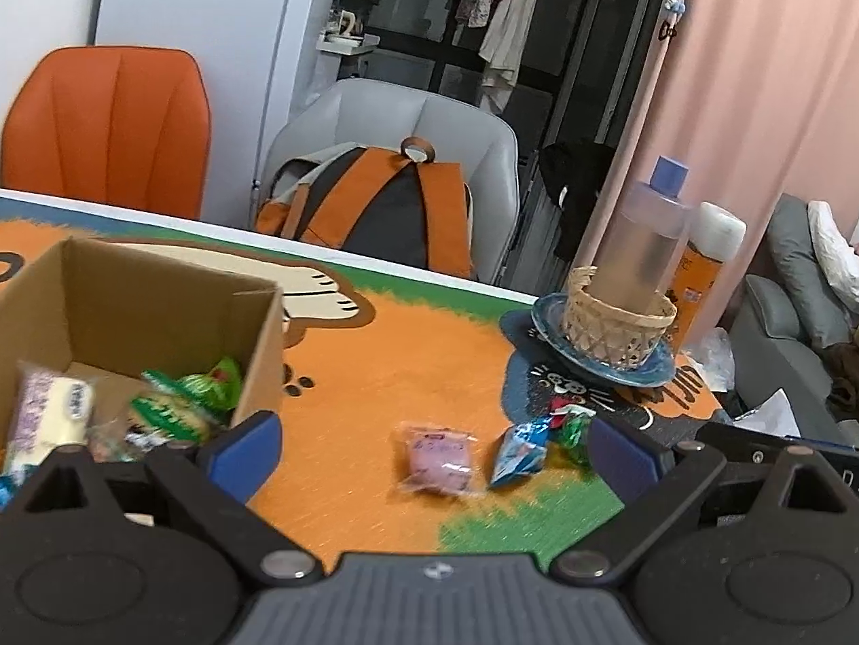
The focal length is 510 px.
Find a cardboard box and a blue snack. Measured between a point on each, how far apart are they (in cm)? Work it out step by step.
Cardboard box: pixel (103, 312), depth ≈ 27.9 cm
Blue snack: pixel (522, 454), depth ≈ 32.0 cm
Difference in the image plane ≈ 28.9 cm
Depth difference = 32.0 − 27.9 = 4.1 cm
Straight-line distance = √(difference in the image plane² + depth difference²) = √(28.9² + 4.1²) = 29.2 cm
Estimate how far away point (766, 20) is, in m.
1.347
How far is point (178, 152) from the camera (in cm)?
92.8
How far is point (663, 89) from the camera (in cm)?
146.8
